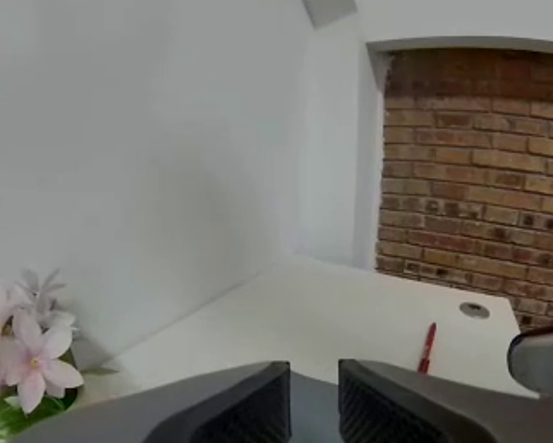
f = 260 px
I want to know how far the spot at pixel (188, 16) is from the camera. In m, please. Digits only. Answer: 0.418
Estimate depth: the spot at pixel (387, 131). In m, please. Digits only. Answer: 0.865
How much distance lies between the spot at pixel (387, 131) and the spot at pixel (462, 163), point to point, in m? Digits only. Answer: 0.296
